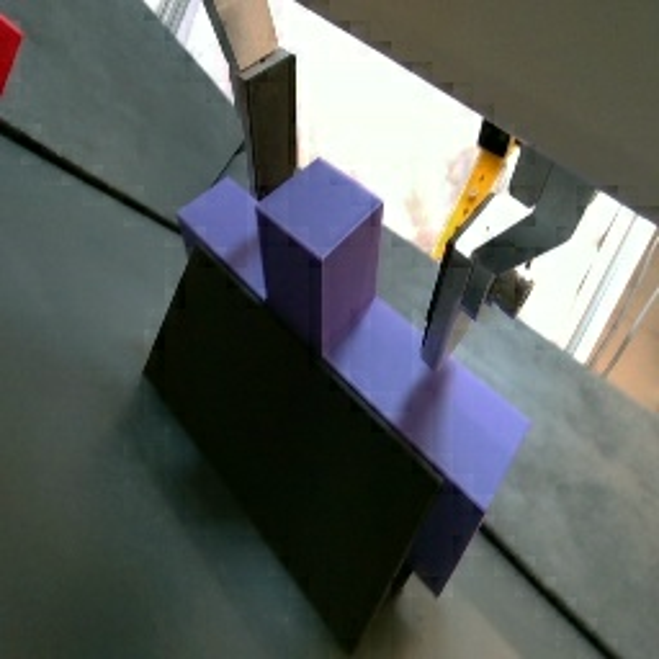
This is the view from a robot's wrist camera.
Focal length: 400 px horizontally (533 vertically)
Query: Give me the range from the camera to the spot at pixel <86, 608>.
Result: 0.082 m.
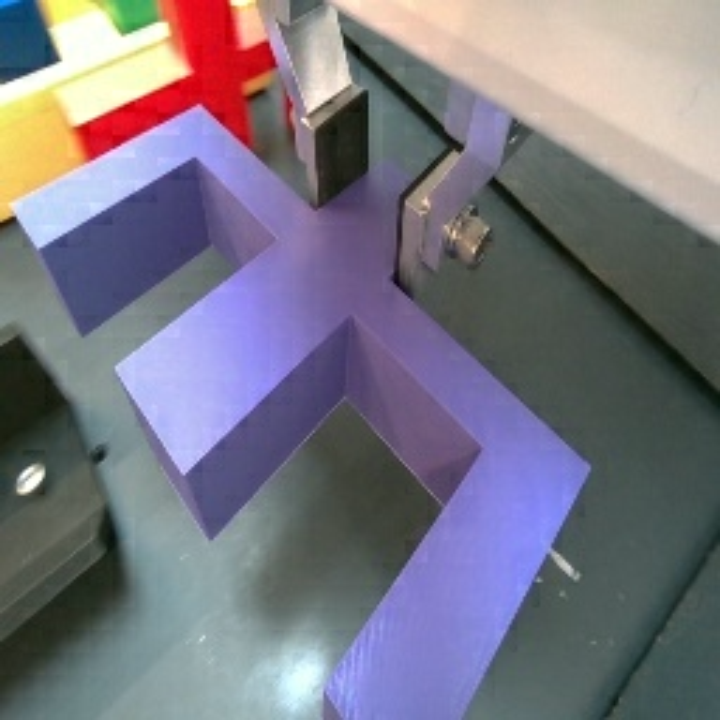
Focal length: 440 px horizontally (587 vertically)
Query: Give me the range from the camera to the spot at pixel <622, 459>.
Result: 0.222 m.
